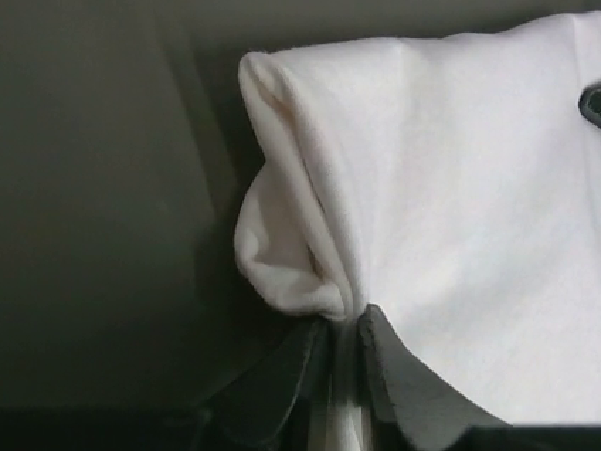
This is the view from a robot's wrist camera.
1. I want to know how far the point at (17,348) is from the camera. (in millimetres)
around 102 mm
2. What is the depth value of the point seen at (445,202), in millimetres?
around 177 mm
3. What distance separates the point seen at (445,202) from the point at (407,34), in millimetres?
around 64 mm
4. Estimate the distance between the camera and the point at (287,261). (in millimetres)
around 135 mm
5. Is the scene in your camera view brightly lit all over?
No, the background is quite dim.
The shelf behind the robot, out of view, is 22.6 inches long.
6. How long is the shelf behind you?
The shelf behind me is 22.6 inches long.
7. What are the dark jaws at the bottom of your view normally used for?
They are used for gripping and holding objects.
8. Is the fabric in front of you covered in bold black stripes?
No, it's plain, without stripes.
